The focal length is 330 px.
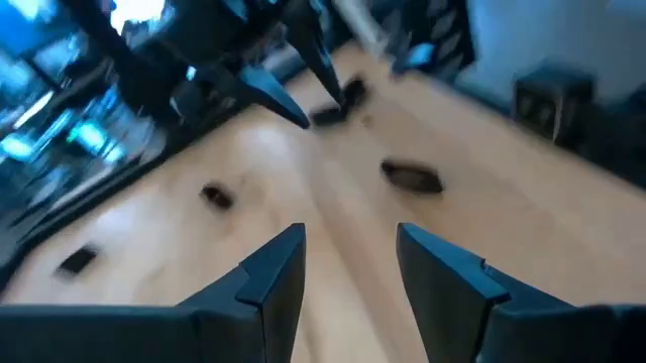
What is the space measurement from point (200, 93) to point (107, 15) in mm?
330

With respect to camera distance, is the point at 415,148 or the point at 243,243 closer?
the point at 415,148

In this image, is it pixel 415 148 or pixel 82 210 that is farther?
pixel 82 210

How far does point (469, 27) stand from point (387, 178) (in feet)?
1.579

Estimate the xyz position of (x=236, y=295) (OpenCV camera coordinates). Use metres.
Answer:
(-0.016, 0.020, 0.060)

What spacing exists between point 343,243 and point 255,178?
18.6 centimetres

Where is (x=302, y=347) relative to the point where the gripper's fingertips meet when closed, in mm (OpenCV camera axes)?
(-27, 98, 124)

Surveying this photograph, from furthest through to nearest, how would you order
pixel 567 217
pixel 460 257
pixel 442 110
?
pixel 442 110
pixel 567 217
pixel 460 257

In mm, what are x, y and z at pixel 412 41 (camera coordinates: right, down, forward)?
(163, -268, 611)

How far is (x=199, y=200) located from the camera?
0.454m

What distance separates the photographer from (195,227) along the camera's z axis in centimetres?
41.2

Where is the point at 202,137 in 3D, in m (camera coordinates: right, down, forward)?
(-0.232, -0.089, 0.615)

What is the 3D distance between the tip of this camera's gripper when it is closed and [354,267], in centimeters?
15.7

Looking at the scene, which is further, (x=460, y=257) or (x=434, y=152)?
(x=434, y=152)

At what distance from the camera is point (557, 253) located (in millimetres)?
195

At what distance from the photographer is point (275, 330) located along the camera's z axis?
6.6 cm

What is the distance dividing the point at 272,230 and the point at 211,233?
3.73 inches

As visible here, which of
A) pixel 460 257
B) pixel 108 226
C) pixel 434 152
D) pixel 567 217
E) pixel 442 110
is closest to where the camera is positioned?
pixel 460 257

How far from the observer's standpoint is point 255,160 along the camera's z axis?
45.6 centimetres

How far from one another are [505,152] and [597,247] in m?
0.100

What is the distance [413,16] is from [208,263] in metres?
0.537

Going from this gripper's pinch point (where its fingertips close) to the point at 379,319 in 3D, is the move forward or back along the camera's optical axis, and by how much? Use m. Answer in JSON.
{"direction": "forward", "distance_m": 0.111}

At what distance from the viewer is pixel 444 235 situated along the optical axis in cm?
24.0

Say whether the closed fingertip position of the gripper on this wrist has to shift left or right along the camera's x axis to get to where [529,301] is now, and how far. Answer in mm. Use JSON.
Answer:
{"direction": "right", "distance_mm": 26}

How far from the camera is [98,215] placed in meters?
0.596

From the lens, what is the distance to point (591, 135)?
217 millimetres

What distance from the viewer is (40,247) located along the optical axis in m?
0.620
